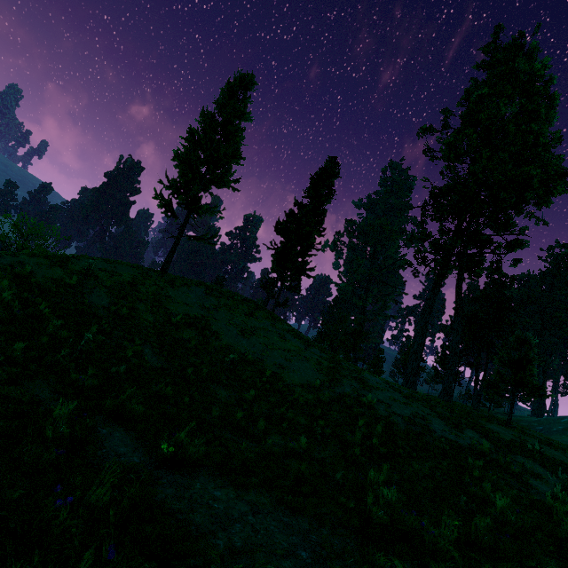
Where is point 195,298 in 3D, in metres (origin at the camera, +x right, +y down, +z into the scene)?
(-5.08, 0.84, 16.33)

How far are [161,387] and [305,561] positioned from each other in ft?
18.2

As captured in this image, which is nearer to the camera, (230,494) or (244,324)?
(230,494)

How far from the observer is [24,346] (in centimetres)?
564

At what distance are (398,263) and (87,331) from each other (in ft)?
233

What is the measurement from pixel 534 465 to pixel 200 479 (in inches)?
563

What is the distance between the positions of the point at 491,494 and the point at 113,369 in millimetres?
9619

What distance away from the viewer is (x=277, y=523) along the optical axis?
3439 mm

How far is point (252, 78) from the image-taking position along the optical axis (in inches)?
844

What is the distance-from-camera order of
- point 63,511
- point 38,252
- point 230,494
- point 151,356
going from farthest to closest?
point 38,252, point 151,356, point 230,494, point 63,511

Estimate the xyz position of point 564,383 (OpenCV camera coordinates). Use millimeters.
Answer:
(68493, 24346, 69250)

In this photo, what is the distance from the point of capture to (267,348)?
15508 millimetres

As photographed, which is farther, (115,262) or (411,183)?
(411,183)

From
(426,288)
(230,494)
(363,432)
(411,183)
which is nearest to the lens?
(230,494)

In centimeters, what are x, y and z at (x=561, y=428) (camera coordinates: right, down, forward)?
(3949, 2053, 4044)

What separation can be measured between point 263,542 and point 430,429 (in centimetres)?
1130

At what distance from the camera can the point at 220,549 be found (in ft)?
9.02

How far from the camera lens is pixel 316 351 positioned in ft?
61.0

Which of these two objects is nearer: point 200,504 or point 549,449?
point 200,504

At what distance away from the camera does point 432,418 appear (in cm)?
1366

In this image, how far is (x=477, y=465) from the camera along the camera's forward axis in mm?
8633

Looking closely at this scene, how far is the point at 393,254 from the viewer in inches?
2685

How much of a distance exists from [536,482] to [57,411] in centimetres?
1380
